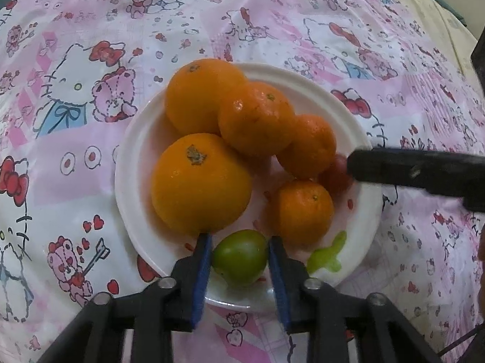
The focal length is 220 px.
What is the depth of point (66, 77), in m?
0.155
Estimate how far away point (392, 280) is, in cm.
14.3
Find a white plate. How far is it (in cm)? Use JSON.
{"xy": [137, 156], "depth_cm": 14.2}
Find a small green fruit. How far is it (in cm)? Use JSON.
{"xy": [240, 256], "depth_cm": 10.7}
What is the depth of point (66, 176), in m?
0.127
